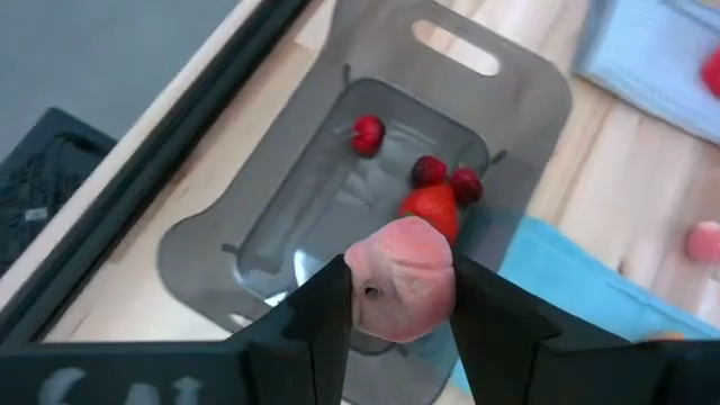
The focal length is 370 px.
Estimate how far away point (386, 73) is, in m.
0.269
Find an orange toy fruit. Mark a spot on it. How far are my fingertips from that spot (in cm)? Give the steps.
Where the fingertips would meet: at (397, 270), depth ≈ 11.0 cm
Orange toy fruit: at (429, 203), depth ≈ 21.4 cm
Ahead = object depth - fingertip depth = 21.4 - 11.0 = 10.4 cm
Right of the fingertips ≈ 2.8 cm
Down from the fingertips ≈ -2.1 cm
Straight-line distance = √(ahead² + right² + down²) = √(10.4² + 2.8² + (-2.1)²) = 11.0 cm
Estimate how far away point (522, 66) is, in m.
0.202
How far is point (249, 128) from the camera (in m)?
0.256
